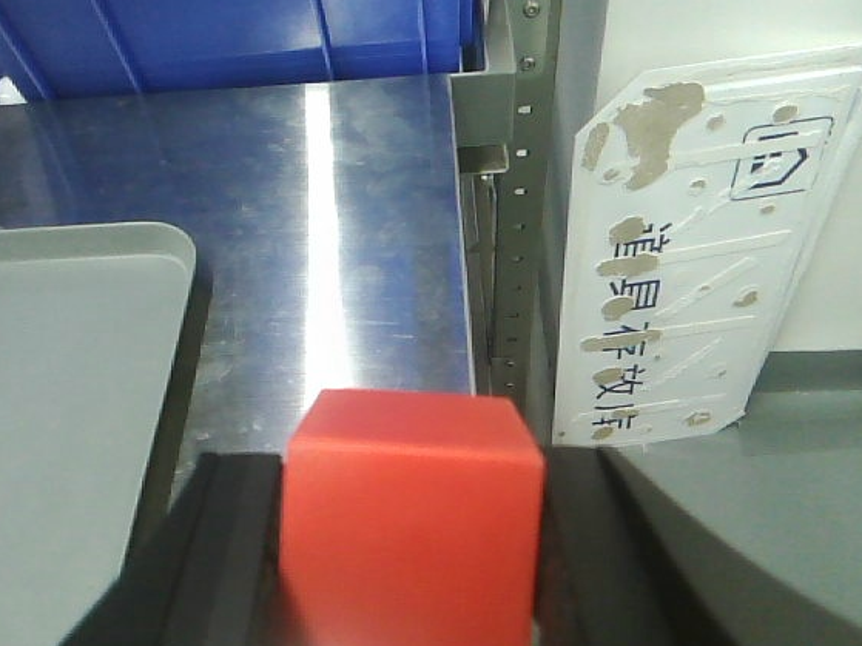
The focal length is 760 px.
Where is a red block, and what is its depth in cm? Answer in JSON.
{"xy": [414, 489], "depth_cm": 9.2}
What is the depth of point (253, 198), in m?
0.440
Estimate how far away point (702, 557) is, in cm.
8.0
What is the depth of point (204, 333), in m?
0.376
